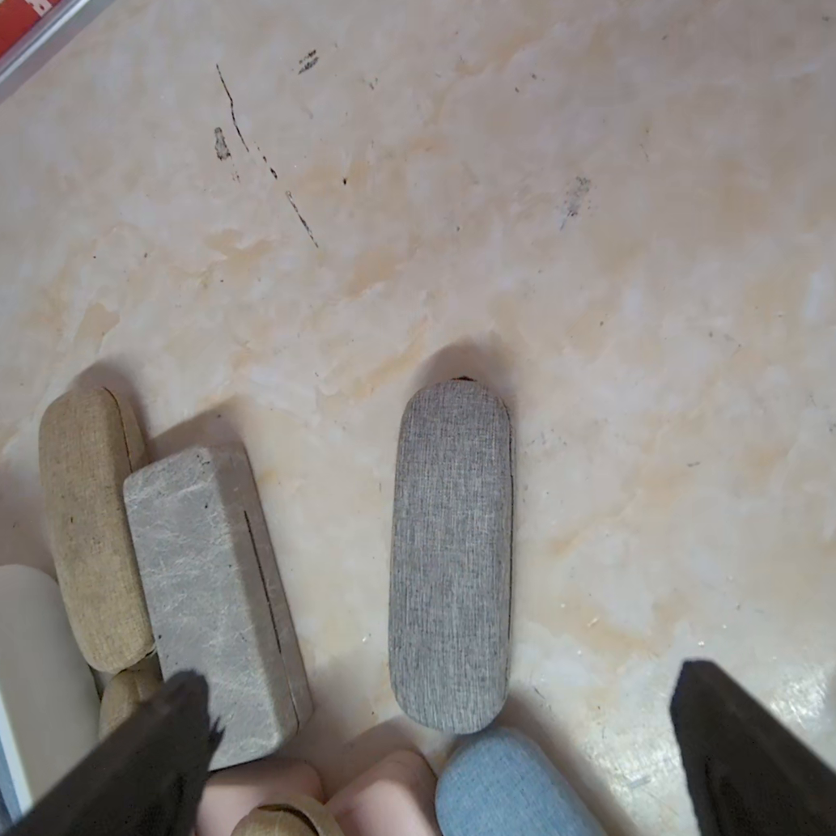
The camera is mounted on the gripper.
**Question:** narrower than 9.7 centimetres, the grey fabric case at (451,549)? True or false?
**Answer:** True.

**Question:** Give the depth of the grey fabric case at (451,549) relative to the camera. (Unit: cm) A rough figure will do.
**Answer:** About 27 centimetres.

